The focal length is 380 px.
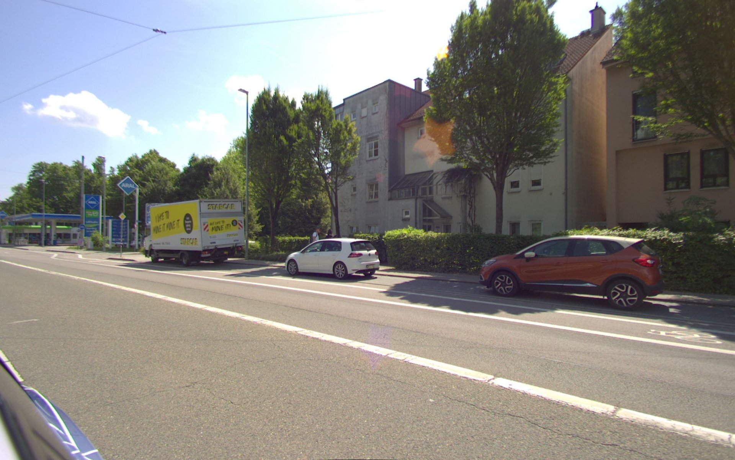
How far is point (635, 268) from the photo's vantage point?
807 centimetres

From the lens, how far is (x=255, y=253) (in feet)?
89.0

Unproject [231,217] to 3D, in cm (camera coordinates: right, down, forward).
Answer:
(-709, -60, 2071)

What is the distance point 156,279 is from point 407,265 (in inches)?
390

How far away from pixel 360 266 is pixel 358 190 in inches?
548

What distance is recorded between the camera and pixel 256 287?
11.8 m

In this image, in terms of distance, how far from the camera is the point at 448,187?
75.2ft

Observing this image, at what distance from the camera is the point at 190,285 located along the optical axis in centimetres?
1208

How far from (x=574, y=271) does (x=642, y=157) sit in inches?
416

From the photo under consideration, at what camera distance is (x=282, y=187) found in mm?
25032

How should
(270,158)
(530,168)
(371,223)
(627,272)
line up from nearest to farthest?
(627,272) → (530,168) → (270,158) → (371,223)

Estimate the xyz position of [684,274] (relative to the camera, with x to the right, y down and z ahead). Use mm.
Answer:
(8698, 1196, 10302)

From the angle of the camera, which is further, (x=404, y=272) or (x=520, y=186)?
(x=520, y=186)

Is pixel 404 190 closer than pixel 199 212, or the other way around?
pixel 199 212

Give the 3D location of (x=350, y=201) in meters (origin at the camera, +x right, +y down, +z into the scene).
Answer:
(-0.82, -1.87, 27.31)

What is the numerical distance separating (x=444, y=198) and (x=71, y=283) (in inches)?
720

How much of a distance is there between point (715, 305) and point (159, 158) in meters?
74.1

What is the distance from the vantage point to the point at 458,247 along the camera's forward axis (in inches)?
577

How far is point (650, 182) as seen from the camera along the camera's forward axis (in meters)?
15.7

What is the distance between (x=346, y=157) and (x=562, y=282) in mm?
14752

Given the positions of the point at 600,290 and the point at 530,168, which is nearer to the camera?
the point at 600,290

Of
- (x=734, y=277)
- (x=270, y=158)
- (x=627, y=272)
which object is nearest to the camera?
(x=627, y=272)

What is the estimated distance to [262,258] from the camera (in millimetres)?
23060
